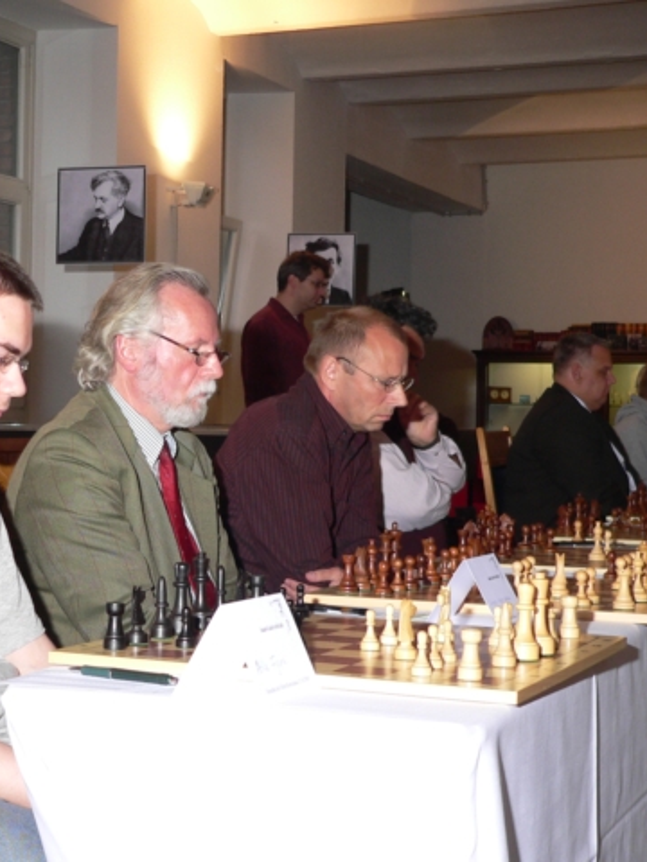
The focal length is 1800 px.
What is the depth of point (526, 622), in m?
1.99
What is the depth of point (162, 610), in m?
2.11
